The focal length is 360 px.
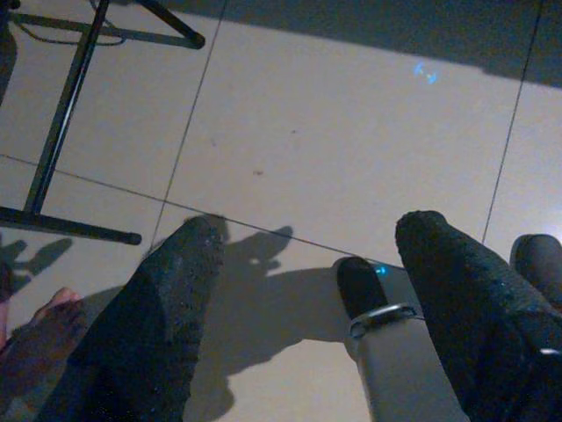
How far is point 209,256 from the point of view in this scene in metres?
0.095

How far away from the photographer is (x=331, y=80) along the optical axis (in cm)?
64.7

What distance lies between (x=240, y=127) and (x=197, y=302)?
61.1cm

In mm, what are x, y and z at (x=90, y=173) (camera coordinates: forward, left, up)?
(700, 384, 74)

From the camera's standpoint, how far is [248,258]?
2.145ft

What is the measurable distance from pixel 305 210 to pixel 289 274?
119mm

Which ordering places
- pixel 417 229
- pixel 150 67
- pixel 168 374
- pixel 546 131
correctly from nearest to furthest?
pixel 168 374 → pixel 417 229 → pixel 546 131 → pixel 150 67

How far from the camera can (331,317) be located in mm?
621

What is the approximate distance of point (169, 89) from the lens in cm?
69.3

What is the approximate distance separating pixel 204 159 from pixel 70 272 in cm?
34.4

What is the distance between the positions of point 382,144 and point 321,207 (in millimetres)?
153

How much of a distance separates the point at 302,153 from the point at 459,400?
1.938 ft

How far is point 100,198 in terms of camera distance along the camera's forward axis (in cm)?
69.9

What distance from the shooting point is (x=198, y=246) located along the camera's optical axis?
0.087 metres

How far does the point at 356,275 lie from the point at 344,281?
22mm

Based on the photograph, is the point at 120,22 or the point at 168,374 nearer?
the point at 168,374

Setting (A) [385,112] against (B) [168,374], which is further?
(A) [385,112]

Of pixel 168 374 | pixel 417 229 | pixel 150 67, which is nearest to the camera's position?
pixel 168 374

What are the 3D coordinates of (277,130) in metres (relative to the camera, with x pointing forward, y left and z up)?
(0.656, 0.013, 0.149)

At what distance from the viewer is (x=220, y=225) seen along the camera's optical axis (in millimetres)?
666

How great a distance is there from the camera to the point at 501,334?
2.37 inches

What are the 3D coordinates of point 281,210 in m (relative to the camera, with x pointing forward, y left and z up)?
(0.648, 0.005, 0.001)

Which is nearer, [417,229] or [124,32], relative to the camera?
[417,229]
